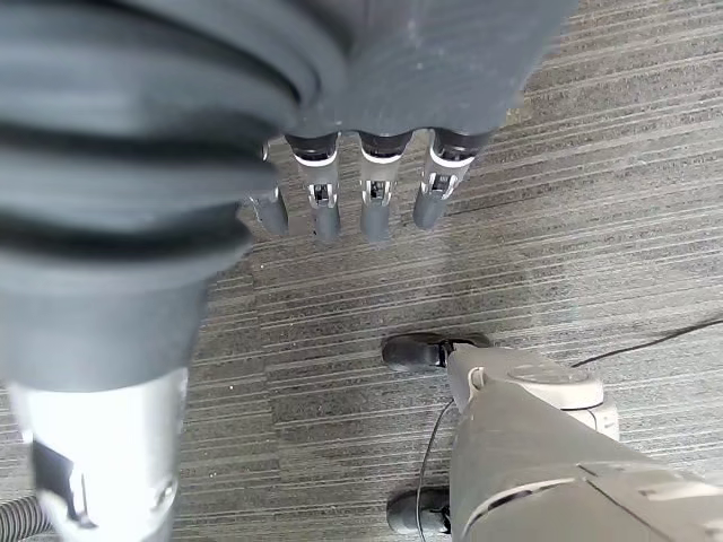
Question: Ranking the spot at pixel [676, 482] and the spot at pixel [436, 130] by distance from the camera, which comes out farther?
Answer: The spot at pixel [676, 482]

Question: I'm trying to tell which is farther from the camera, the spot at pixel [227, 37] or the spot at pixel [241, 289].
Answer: The spot at pixel [241, 289]

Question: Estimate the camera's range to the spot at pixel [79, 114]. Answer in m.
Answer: 0.05 m

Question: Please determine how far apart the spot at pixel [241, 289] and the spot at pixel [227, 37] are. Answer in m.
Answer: 0.65 m

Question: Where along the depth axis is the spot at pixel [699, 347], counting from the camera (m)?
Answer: 0.59 m

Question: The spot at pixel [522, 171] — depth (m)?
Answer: 0.61 m

